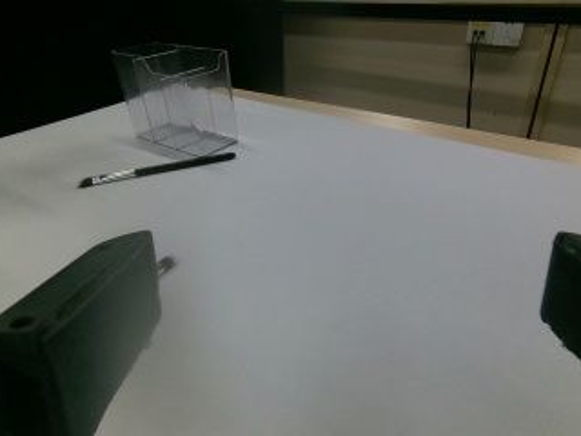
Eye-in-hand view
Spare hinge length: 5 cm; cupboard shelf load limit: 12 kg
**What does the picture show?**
A robot gripper's dark fingers are over a white table with a clear open container, a dark-handled brush, and part of another brush-like item behind the left finger.

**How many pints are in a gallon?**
8 pints

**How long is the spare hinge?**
The spare hinge is 5 cm long.

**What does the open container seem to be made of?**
Clear plastic

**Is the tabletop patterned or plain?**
Plain, with no clear pattern

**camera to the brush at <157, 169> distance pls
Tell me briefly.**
16.1 in or so.

